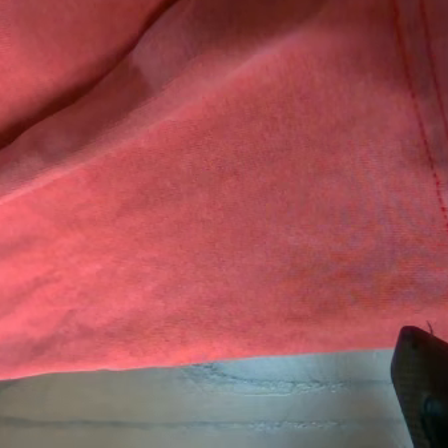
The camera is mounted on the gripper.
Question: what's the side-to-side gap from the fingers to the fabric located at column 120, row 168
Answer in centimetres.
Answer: Left: 2.0 cm.

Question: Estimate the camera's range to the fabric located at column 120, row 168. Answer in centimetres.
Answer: 15.2 cm.

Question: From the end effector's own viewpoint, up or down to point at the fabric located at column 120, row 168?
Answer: Up.

